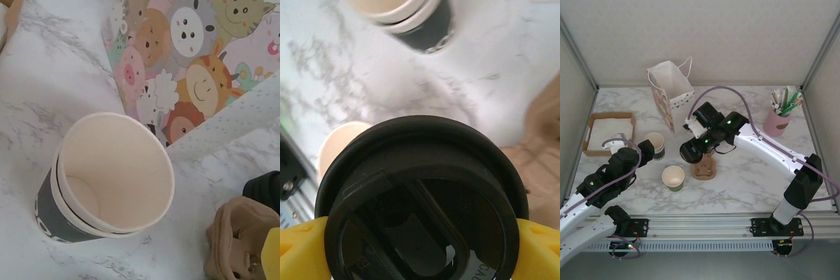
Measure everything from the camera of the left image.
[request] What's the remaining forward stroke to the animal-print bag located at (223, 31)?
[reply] 21.7 centimeters
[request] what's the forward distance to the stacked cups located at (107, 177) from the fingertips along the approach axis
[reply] 16.8 centimeters
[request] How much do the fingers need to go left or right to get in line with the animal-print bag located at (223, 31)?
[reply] 10.0 centimeters right
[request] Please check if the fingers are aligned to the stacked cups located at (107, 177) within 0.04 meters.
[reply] no
